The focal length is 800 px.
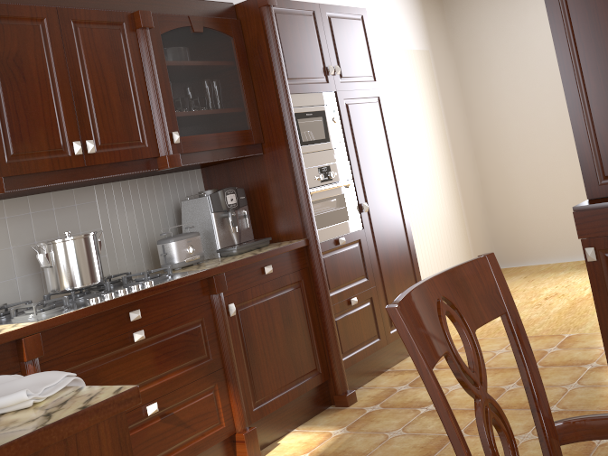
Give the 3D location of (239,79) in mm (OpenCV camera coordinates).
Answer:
(-315, -723, 3859)

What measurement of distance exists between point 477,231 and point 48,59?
4573 millimetres

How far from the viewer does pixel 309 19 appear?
4.18 metres

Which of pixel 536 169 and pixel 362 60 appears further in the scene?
pixel 536 169

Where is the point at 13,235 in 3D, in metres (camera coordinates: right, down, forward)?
(-1.19, 0.03, 3.33)

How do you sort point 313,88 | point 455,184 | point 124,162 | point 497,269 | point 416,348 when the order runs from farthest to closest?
point 455,184
point 313,88
point 124,162
point 497,269
point 416,348

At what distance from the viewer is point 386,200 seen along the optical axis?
180 inches

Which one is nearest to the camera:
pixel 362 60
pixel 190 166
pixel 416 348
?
pixel 416 348

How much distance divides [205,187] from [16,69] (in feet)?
4.92

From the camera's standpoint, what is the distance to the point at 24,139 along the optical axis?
2.88 meters

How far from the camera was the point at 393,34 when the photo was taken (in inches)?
240

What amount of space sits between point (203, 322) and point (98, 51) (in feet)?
3.87

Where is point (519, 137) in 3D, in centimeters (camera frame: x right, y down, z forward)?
(183, -76, 671)

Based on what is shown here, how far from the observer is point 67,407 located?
1.37 metres

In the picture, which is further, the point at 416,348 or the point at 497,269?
the point at 497,269

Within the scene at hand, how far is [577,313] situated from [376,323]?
4.33 ft

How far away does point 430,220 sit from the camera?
6161 mm

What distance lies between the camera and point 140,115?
3.33m

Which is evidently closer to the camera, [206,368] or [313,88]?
[206,368]

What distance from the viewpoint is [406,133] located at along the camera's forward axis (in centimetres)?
605

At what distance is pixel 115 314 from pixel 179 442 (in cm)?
57

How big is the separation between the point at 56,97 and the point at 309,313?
5.19 feet

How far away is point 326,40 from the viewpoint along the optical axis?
429 cm
